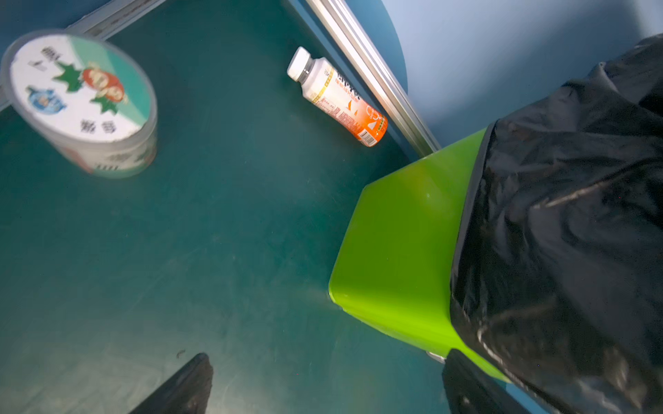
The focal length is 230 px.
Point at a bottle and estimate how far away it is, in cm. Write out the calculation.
Position in the image: (328, 89)
Edge pixels: (293, 56), (379, 140)
Span in pixels = √((379 - 293)² + (140 - 56)²) = 120 px
Physical span ≈ 18.5 cm
Distance from the camera = focal length × physical span / span in pixels = 230 × 18.5 / 120 = 35.5 cm
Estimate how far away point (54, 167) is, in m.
0.22
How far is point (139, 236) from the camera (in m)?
0.25
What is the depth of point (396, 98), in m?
0.39
